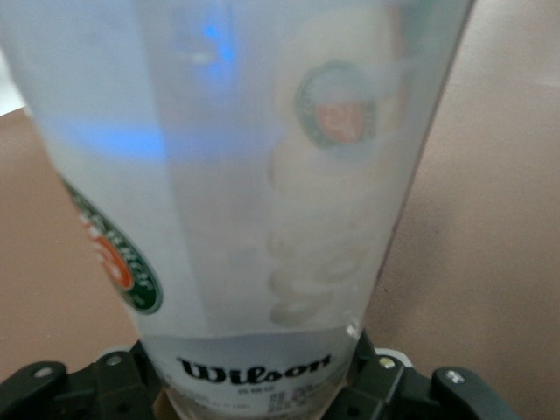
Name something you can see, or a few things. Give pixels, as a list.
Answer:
- clear can [262, 201]

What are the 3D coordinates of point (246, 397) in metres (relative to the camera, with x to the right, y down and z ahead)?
(-0.010, 0.052, 0.095)

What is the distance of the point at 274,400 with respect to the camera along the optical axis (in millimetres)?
98

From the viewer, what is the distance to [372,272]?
10.5 cm

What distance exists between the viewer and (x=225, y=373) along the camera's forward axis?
0.089m

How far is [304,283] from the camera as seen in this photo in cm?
7.9

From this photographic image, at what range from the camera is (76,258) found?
0.208 m

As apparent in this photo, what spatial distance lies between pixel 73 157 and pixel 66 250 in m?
0.182

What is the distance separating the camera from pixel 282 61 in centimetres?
5.5

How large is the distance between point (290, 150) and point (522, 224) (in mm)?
228

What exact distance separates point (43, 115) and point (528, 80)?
1.599 ft

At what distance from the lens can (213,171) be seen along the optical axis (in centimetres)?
6.1

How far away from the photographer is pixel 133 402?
8.4 cm

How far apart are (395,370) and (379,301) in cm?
8.5

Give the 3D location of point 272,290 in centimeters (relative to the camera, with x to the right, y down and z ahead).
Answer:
(-0.2, 1.7, 7.7)

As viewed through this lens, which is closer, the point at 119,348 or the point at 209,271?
the point at 209,271

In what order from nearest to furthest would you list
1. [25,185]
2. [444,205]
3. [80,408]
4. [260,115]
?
[260,115] < [80,408] < [444,205] < [25,185]

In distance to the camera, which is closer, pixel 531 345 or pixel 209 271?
pixel 209 271
